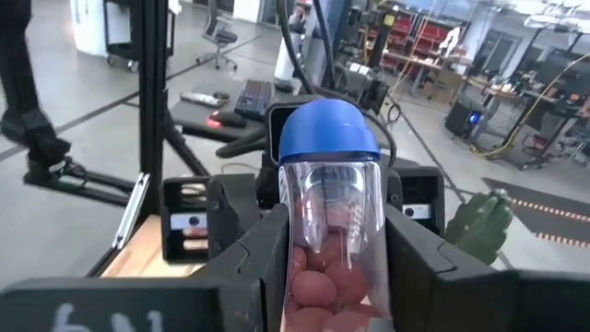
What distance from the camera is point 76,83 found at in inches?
112.82

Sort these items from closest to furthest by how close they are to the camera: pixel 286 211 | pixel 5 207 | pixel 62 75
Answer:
pixel 286 211, pixel 5 207, pixel 62 75

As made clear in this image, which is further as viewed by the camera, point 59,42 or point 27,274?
point 59,42

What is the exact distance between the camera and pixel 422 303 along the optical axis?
0.223 ft

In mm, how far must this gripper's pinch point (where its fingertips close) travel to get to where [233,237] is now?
79

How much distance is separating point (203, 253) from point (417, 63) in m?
4.912

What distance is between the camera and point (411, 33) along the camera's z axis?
4379 mm

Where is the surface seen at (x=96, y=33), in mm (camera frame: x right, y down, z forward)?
(-2354, -1546, 3425)

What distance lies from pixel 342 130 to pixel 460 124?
5.067 meters

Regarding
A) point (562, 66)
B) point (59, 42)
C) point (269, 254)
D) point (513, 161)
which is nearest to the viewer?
point (269, 254)

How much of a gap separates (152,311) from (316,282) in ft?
0.193

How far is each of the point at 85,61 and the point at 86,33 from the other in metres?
0.337

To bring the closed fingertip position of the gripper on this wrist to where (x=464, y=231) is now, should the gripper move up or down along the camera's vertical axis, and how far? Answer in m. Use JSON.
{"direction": "down", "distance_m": 0.066}

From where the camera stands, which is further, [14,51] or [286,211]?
[14,51]

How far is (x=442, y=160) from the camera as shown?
12.735 feet

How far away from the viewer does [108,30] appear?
10.556 ft

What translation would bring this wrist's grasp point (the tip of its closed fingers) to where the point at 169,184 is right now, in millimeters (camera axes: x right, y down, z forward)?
(-98, -7, 91)

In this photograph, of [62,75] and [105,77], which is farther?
[105,77]

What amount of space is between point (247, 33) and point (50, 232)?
3.871 meters

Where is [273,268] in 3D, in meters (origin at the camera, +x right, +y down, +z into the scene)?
(-0.006, 0.024, 0.072)

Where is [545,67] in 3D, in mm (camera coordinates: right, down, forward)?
(3281, -1334, 3967)

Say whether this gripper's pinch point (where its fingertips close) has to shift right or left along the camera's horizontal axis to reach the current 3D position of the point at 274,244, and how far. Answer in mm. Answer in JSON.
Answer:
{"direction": "left", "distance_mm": 17}

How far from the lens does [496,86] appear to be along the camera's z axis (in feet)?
14.010

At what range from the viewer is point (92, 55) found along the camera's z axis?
3554 millimetres

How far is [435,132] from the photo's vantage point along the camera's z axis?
15.316ft

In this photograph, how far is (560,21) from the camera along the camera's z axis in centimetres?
381.5
